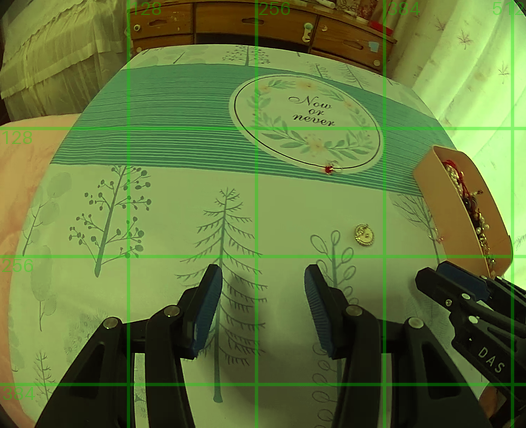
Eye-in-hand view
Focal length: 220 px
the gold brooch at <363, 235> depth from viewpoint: 6.7 inches
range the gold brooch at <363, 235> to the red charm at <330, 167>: 2.8 inches
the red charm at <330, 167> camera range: 7.8 inches
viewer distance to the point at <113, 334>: 2.3 inches
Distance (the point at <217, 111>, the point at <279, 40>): 29.9 inches
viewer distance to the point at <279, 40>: 26.8 inches
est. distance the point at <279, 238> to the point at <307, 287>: 2.1 inches
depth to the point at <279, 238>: 6.5 inches
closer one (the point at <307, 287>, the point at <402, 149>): the point at <307, 287>
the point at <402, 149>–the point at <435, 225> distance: 4.6 inches
